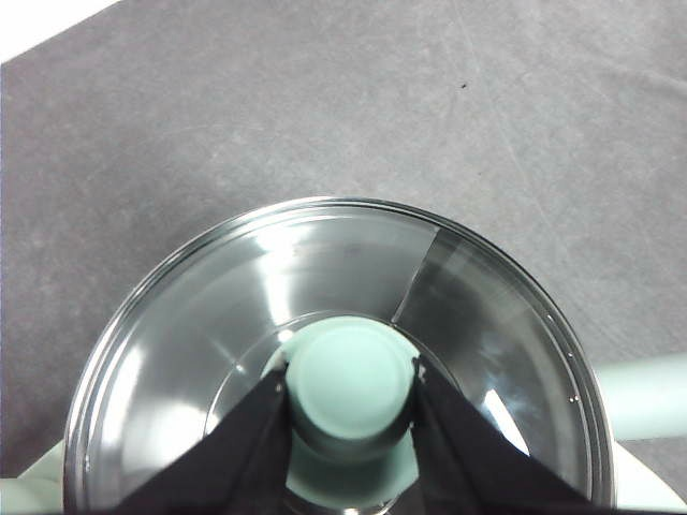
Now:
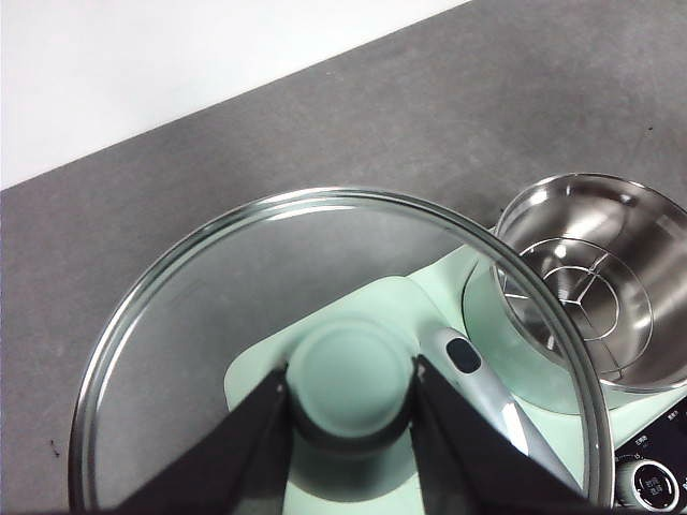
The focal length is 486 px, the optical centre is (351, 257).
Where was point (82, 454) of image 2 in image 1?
moved
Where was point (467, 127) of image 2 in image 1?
[208, 133]
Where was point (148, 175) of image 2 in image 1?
out of view
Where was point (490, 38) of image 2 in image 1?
[234, 0]
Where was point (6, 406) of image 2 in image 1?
out of view
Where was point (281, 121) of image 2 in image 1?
out of view
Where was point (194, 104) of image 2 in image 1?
out of view
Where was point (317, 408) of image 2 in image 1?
moved
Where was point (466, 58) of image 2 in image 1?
[202, 33]
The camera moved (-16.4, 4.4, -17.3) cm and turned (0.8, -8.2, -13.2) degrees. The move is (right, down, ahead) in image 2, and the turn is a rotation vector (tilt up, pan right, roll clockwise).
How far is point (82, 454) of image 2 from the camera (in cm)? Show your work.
Match in image 1: it moved, so can't triangulate
Estimated depth ≈ 14.0 cm
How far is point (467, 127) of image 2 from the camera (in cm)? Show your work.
Match in image 1: (208, 133)
Lens distortion: small
Corrected for the turn = (208, 133) rotated by (-0.8, 8.2, 13.2) degrees = (311, 123)
Shift in x = 311 − 467 = -156 px
Pixels from centre = 311 − 351 = -40 px
Depth = (focal length × move right − pixels from centre × move ahead) ÷ shift = (486 × (-16.4) − (-40) × (-17.3)) ÷ (-156) = (-7970.4 − 692) ÷ (-156) = -8662.4 ÷ (-156) = 55.5 cm
